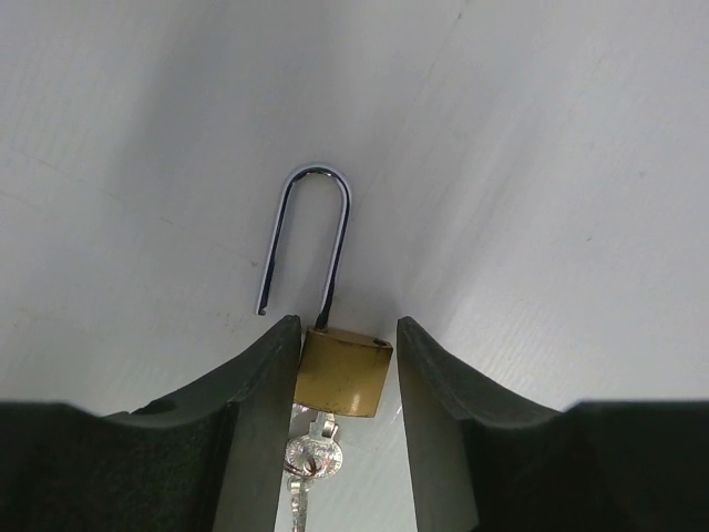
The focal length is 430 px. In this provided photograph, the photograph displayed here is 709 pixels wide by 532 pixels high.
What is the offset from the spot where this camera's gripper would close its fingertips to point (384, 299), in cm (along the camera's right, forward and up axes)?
(1.3, 0.1, 0.9)

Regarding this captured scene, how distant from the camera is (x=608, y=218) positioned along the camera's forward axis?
15.1cm

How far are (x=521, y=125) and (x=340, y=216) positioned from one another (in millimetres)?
67

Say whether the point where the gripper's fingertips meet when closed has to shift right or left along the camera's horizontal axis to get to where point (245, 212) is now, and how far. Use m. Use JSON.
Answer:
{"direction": "left", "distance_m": 0.033}

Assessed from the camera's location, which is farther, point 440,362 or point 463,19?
point 463,19

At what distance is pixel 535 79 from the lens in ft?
0.454

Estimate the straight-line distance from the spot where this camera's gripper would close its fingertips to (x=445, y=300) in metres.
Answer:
0.036

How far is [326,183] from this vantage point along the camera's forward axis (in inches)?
5.51

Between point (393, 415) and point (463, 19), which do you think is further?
point (393, 415)

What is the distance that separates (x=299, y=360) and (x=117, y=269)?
0.219 feet

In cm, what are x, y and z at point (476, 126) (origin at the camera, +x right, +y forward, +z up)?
(3.9, 14.0, 4.7)

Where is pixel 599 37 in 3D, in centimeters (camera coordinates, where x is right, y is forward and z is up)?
(7.8, 13.7, 7.6)

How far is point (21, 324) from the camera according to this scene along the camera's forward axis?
14.1 centimetres

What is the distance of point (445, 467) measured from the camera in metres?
0.073

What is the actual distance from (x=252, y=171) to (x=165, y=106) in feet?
0.104

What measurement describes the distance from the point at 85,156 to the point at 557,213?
156mm

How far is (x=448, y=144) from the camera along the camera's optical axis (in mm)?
141

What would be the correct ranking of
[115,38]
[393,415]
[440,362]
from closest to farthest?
[440,362] → [115,38] → [393,415]

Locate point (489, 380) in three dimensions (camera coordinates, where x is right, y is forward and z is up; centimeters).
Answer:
(2.8, 9.1, -2.3)

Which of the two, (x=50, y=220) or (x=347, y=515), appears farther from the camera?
(x=347, y=515)

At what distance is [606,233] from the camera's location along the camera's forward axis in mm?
152

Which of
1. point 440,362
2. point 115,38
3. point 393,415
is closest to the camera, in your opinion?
point 440,362

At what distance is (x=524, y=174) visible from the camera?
0.145 metres

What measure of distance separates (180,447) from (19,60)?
136mm

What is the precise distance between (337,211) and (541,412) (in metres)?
0.092

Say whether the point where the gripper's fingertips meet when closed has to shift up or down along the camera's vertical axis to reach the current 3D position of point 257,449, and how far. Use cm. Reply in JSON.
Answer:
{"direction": "down", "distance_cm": 1.7}

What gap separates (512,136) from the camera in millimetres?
142
